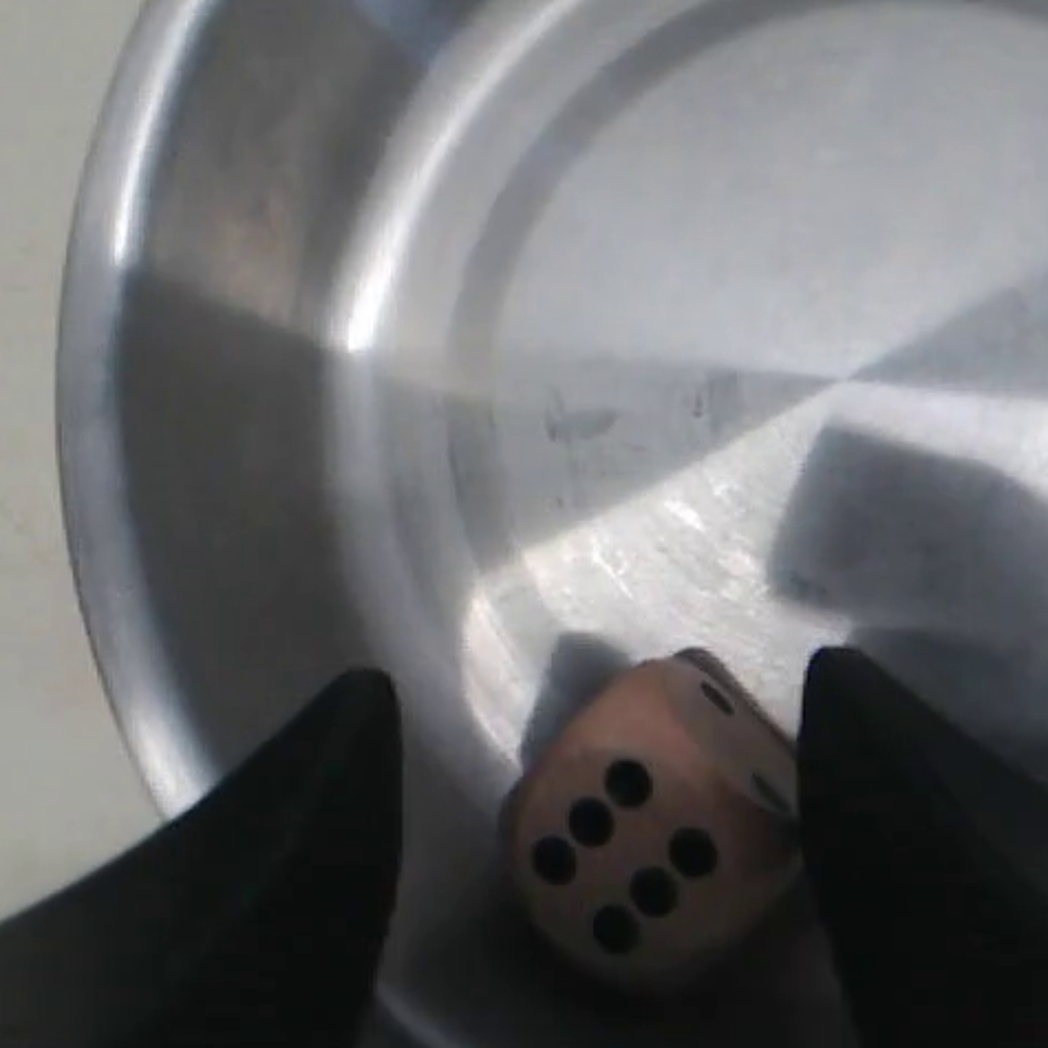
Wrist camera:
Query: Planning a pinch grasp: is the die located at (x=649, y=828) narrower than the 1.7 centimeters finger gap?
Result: No
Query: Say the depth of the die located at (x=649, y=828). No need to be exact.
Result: 12 centimeters
